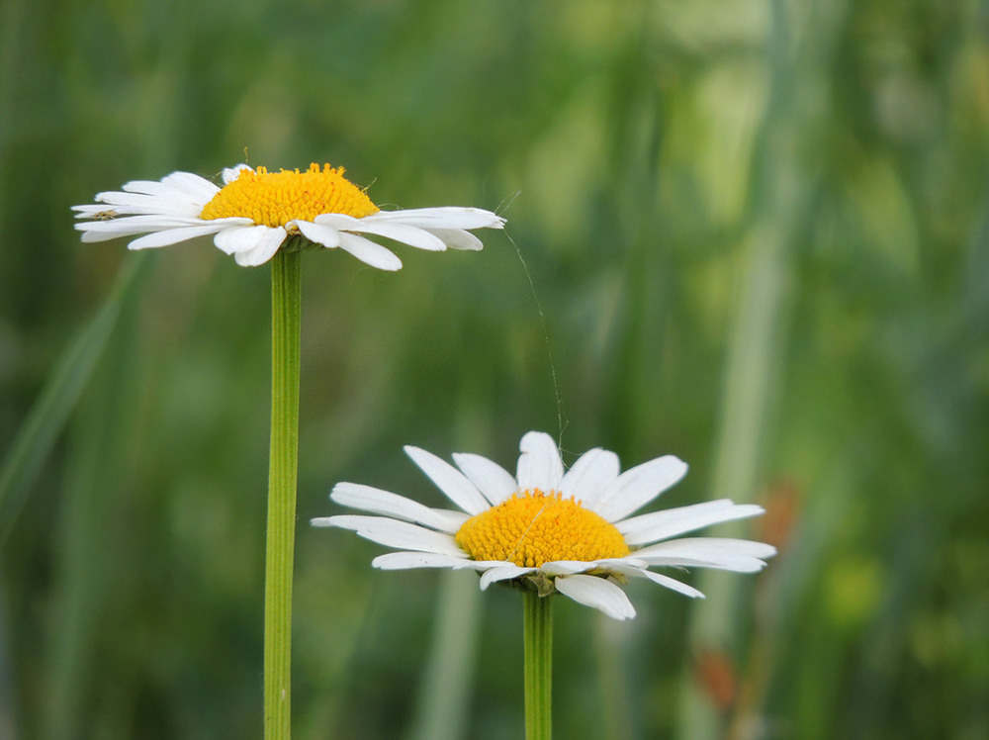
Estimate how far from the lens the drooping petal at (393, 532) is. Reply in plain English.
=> The distance from the camera to the drooping petal at (393, 532) is 16.9 cm.
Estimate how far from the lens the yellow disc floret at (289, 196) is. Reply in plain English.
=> The distance from the camera to the yellow disc floret at (289, 196) is 18.0 cm.
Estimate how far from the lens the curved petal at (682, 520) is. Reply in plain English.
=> The distance from the camera to the curved petal at (682, 520) is 18.1 cm.
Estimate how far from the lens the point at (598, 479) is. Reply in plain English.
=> The distance from the camera to the point at (598, 479) is 19.4 cm.
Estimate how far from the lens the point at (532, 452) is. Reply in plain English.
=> The distance from the camera to the point at (532, 452) is 19.8 cm.
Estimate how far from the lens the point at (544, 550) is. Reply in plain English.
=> The distance from the camera to the point at (544, 550) is 17.4 cm.
